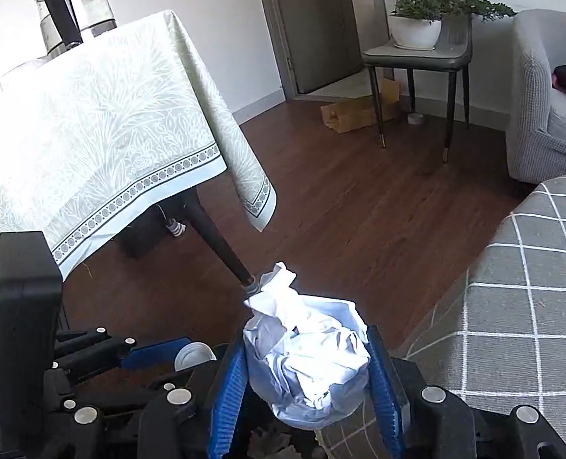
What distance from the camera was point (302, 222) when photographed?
1.084 meters

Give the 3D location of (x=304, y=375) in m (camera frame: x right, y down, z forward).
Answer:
(0.006, 0.043, 0.088)

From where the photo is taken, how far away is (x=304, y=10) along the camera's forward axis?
6.491 ft

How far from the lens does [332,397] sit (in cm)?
9.0

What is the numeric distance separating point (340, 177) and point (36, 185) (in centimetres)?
107.3

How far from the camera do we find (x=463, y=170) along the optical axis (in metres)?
1.110

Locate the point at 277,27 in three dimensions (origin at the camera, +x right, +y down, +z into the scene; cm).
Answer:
(-6.2, -139.0, 192.0)

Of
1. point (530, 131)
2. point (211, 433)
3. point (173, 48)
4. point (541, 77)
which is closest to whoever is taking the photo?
point (211, 433)

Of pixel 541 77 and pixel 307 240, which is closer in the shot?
pixel 541 77

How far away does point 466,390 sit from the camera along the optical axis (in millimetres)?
114

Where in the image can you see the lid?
[196,354]

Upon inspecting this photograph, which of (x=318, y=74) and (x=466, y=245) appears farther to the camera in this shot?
(x=318, y=74)

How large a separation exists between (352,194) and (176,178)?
0.774 meters

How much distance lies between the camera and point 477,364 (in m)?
0.121

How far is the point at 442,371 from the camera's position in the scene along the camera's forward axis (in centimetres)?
12.7

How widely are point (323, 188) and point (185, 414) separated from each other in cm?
118.0

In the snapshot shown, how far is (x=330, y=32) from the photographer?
2.192 meters

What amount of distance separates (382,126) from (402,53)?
1.137ft
